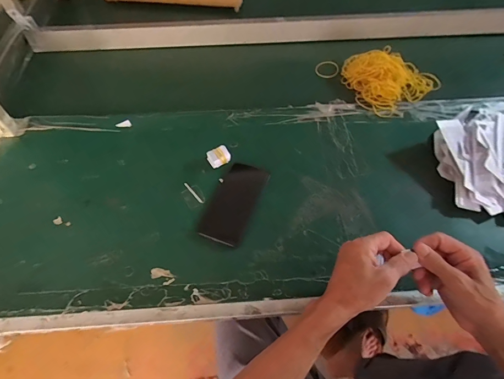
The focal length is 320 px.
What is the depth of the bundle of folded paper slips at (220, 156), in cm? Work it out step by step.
Opposite edges: (208, 161), (229, 151)
Actual size across the line of sight ≈ 4.4 cm
Size in the image = √((229 - 208)² + (161 - 151)²) = 23 px
Distance from the camera = focal length × actual size / size in the image = 320 × 4.4 / 23 = 61.2 cm
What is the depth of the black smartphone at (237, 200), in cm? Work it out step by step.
Opposite edges: (248, 165), (215, 241)
Actual size across the line of sight ≈ 14.9 cm
Size in the image = √((248 - 215)² + (241 - 165)²) = 83 px
Distance from the camera = focal length × actual size / size in the image = 320 × 14.9 / 83 = 57.4 cm
